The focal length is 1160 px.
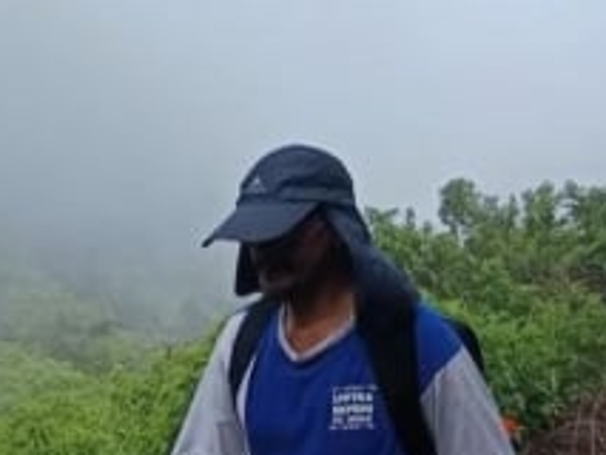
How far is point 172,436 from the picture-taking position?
741 cm

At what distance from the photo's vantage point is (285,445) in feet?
9.23

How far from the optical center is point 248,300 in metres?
3.21

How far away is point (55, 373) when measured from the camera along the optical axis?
18.5 metres

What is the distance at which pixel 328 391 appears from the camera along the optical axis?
8.93 ft

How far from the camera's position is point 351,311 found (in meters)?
2.80

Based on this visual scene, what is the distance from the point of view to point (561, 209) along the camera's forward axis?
1651 cm

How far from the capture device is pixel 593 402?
975 cm

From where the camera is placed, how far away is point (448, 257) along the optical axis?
12491 mm

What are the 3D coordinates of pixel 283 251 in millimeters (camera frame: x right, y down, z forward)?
(-49, 59, 2749)

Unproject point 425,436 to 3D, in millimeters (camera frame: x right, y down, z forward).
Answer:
(282, 485, 2683)

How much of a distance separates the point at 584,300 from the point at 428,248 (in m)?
1.72

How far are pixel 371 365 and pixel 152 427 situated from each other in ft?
16.9

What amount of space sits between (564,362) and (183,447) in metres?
7.47

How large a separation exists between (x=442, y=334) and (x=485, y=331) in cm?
738

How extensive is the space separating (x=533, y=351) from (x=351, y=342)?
7.31 meters

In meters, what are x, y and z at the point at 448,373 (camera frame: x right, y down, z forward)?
(0.33, 0.34, 2.67)

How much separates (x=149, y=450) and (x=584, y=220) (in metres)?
9.96
